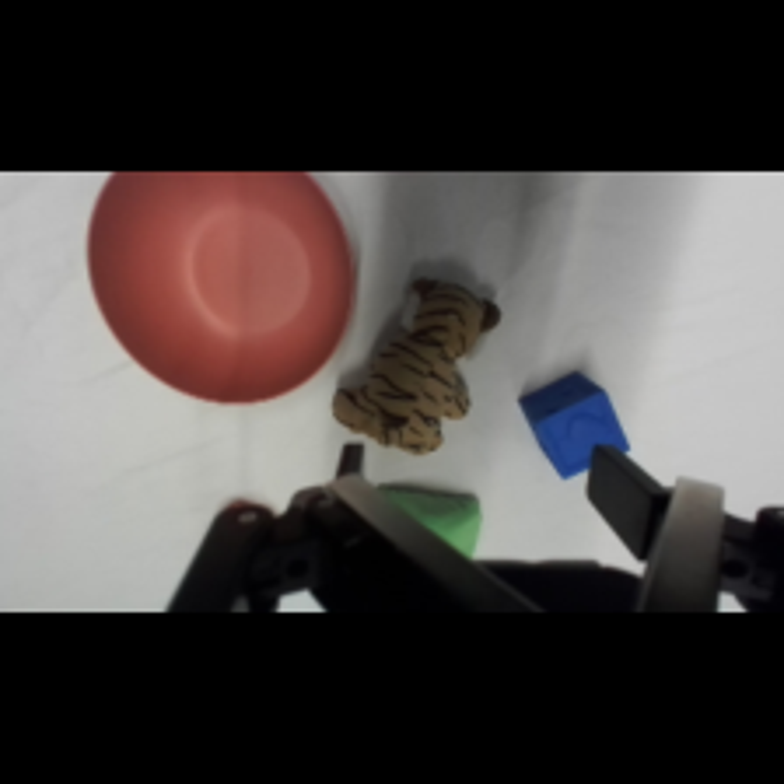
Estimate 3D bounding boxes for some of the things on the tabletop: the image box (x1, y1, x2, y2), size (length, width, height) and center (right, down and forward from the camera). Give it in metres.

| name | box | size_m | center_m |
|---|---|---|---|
| tiger plush toy | [332, 280, 500, 455] | [0.132, 0.092, 0.088] | [0.029, -0.012, 0.314] |
| blue cube | [522, 374, 630, 480] | [0.063, 0.059, 0.053] | [0.142, 0.023, 0.344] |
| red bowl | [91, 172, 354, 402] | [0.163, 0.156, 0.056] | [-0.113, -0.077, 0.310] |

